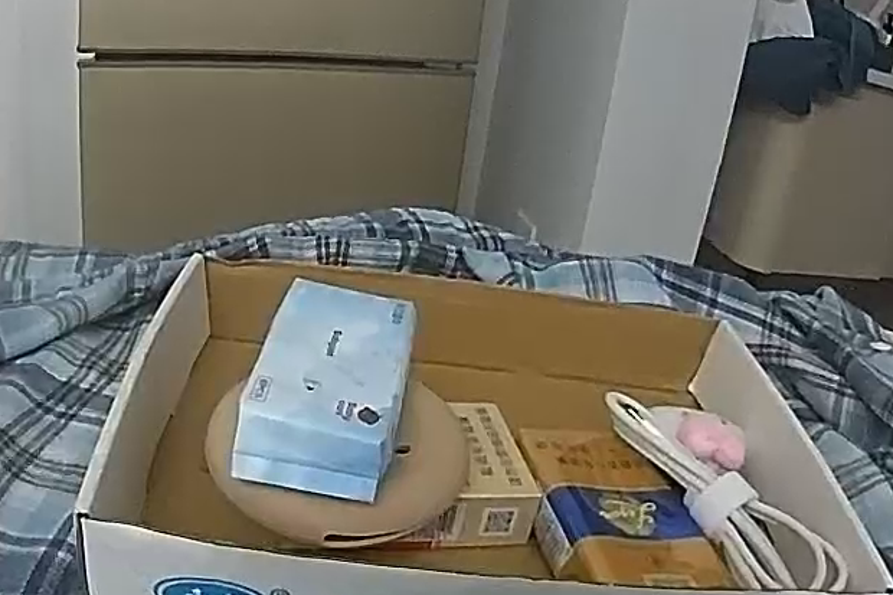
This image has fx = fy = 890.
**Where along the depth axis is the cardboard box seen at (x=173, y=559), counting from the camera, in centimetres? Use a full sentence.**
The cardboard box seen at (x=173, y=559) has a depth from the camera of 22.2 centimetres.

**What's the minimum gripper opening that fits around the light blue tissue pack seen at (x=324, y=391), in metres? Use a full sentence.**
A gripper closing on the light blue tissue pack seen at (x=324, y=391) needs an opening of about 0.043 metres.

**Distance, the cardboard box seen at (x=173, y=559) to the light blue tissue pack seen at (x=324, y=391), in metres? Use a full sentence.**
The real-world distance between the cardboard box seen at (x=173, y=559) and the light blue tissue pack seen at (x=324, y=391) is approximately 0.063 metres.

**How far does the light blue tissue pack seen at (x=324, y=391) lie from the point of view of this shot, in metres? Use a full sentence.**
The light blue tissue pack seen at (x=324, y=391) is at a depth of 0.246 metres.

